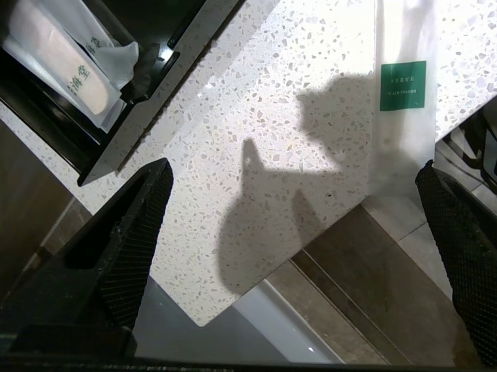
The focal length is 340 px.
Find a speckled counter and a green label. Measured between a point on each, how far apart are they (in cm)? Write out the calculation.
Speckled counter: pixel (257, 129), depth ≈ 25.0 cm
Green label: pixel (402, 88), depth ≈ 20.7 cm
Gap in the image plane ≈ 9.2 cm
Depth gap = 25.0 − 20.7 = 4.3 cm
Distance = √(gap in the image plane² + depth gap²) = √(9.2² + 4.3²) = 10.2 cm
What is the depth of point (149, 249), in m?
0.099
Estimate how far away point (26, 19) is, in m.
0.241
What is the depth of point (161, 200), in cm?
11.0
